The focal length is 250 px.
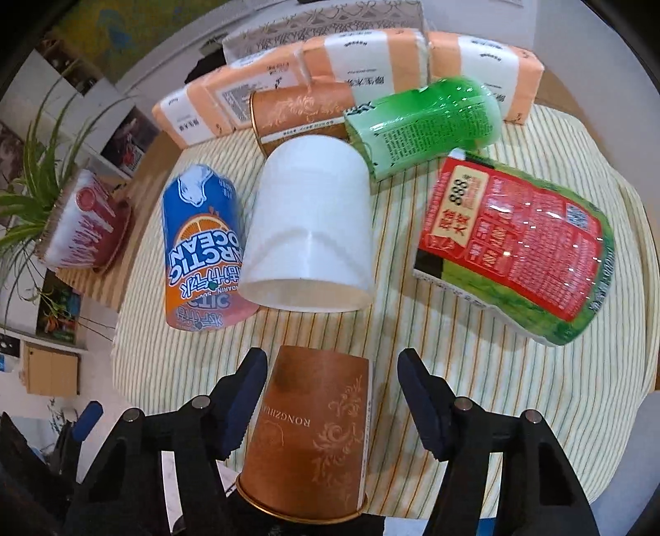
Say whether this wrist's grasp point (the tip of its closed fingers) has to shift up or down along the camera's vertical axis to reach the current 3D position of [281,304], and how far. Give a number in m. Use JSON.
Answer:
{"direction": "up", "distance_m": 0.024}

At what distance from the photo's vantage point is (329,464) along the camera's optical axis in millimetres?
93

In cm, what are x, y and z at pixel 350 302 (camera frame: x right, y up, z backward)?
(1.1, -0.9, -14.2)

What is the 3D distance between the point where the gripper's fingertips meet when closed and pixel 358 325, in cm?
4.1

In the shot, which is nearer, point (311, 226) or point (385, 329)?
point (311, 226)

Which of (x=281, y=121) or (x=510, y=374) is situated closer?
(x=510, y=374)

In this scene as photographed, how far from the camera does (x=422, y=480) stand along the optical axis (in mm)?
124

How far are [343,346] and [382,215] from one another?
0.323 ft

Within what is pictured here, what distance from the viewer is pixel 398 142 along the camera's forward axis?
0.478 ft

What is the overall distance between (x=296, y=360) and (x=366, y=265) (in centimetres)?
5.7

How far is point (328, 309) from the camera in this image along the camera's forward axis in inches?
6.61

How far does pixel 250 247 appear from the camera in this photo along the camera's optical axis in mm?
122

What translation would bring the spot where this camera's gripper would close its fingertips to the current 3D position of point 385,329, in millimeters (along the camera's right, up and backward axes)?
(34, 9, -31)

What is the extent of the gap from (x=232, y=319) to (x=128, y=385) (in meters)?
0.18

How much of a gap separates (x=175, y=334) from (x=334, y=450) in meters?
0.18

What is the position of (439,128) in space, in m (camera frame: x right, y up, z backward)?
(0.074, 0.108, -0.138)

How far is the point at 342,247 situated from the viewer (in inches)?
4.49

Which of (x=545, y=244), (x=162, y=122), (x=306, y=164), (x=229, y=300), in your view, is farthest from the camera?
(x=162, y=122)

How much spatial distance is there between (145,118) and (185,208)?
8.663 feet

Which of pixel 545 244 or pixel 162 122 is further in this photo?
pixel 162 122

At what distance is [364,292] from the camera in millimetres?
121

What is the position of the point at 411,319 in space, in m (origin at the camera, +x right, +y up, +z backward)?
(0.052, -0.022, -0.158)

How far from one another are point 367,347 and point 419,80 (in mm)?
241

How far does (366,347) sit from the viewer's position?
16.0 cm

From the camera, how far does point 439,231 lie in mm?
99

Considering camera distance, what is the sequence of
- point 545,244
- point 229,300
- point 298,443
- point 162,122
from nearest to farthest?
point 545,244 < point 298,443 < point 229,300 < point 162,122

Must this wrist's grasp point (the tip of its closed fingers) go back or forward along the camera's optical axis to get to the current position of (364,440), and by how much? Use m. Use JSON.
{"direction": "back", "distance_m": 0.023}
